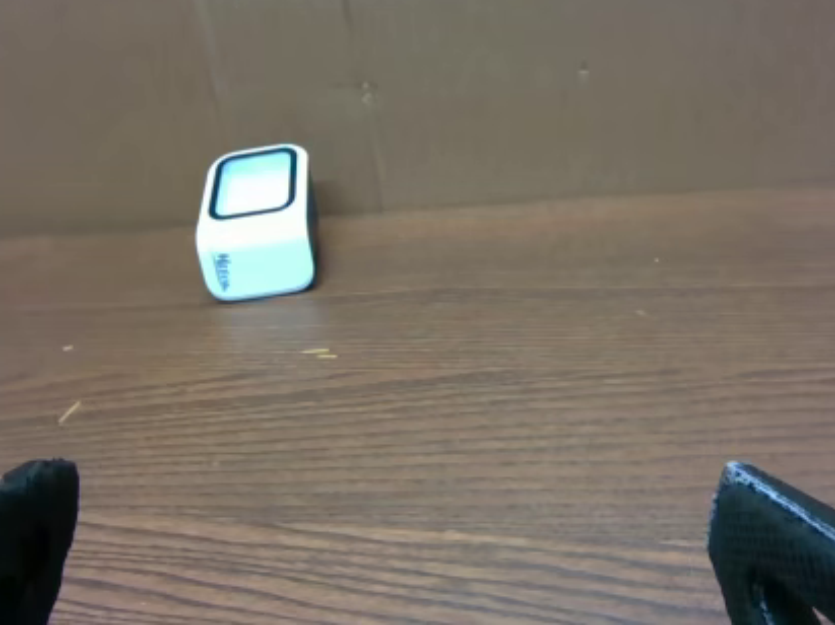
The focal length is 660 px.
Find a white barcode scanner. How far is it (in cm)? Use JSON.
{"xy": [257, 228], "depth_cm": 51.7}
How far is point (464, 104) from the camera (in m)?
0.596
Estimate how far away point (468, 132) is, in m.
0.607
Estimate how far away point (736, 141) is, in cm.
55.9
